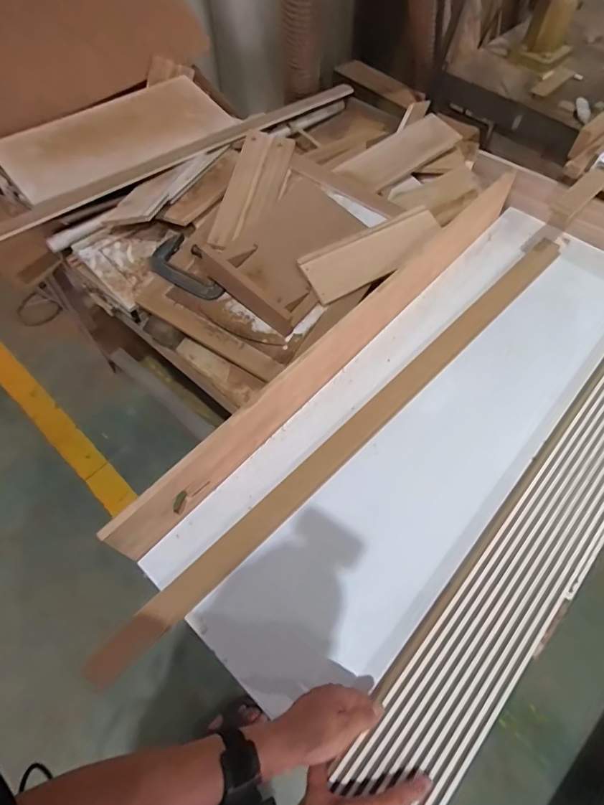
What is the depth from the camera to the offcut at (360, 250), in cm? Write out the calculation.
Opposite edges: (309, 284), (437, 221)
Physical size across the view ≈ 30.7 cm
Apparent size = sqrt((437 - 309)^2 + (284 - 221)^2) = 143 px
Focal length ≈ 450 px
Distance = focal length * physical size / apparent size = 450 * 30.7 / 143 = 96.6 cm
